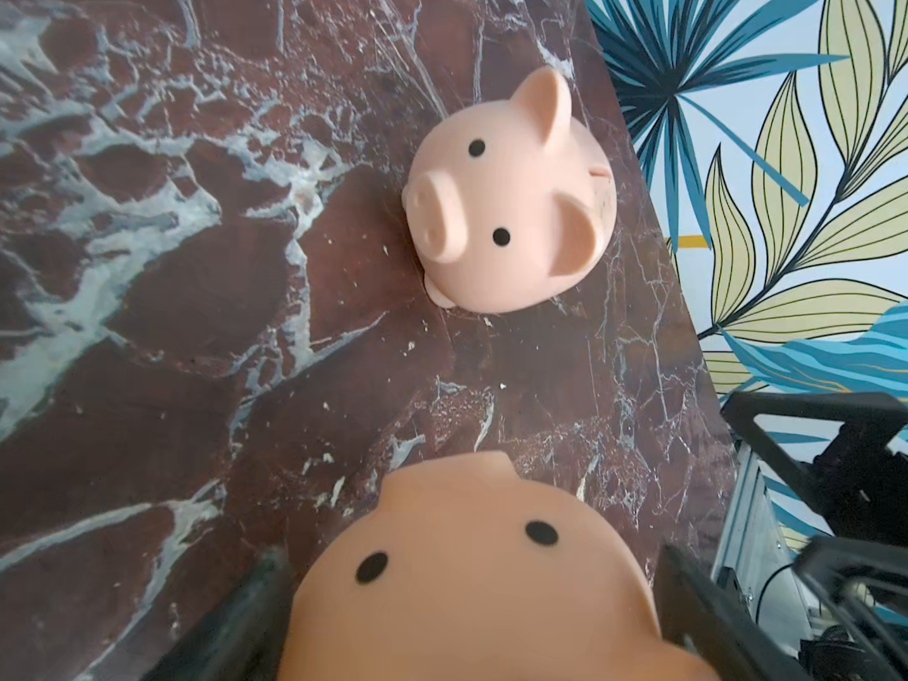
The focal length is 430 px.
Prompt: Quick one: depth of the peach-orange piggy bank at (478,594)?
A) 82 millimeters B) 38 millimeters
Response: A) 82 millimeters

